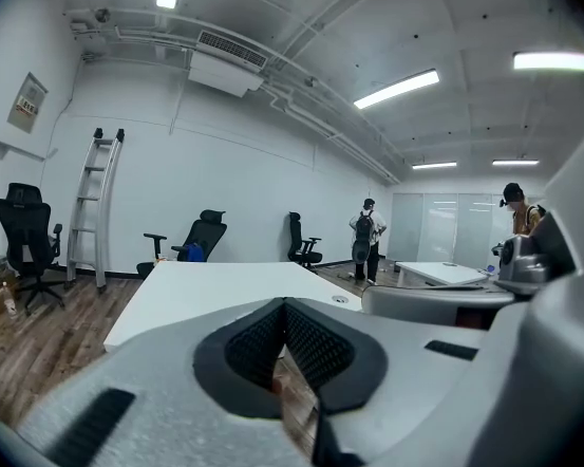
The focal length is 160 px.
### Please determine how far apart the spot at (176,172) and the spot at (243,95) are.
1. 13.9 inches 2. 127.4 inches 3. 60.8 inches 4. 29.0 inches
3

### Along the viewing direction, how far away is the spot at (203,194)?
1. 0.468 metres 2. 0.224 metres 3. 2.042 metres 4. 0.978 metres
3

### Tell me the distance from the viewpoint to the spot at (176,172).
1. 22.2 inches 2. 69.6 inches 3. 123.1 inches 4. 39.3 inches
2

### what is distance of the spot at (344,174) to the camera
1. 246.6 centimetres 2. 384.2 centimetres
2

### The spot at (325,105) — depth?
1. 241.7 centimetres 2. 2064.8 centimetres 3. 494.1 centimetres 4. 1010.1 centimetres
1

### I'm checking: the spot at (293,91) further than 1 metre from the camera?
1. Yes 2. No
1

